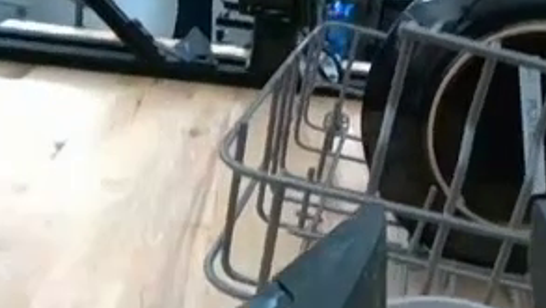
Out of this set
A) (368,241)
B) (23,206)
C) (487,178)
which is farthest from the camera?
(23,206)

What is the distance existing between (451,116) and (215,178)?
0.24 metres

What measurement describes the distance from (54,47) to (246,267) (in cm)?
49.4

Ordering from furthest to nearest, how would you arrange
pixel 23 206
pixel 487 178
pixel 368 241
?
1. pixel 23 206
2. pixel 487 178
3. pixel 368 241

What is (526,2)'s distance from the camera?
0.35 m

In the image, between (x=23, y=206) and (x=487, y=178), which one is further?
(x=23, y=206)

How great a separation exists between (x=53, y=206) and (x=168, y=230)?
0.09 meters

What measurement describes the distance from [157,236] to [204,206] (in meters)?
0.06

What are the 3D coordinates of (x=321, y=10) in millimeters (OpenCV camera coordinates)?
(59, -170, 715)

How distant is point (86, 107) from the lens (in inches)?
26.41

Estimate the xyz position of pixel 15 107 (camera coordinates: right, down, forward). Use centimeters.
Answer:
(-24.6, -4.7, 65.4)

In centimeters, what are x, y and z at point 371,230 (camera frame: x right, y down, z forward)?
(1.5, 1.2, 9.2)

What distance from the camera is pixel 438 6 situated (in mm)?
364

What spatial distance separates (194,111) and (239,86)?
0.10m

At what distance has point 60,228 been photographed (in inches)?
17.80

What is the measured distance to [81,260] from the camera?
0.42 meters

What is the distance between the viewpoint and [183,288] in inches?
15.46

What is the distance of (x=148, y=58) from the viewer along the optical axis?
0.79 meters

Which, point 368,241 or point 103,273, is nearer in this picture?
point 368,241

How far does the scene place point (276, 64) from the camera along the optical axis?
0.76 m

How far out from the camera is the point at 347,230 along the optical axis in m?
0.09

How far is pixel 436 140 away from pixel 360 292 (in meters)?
0.31
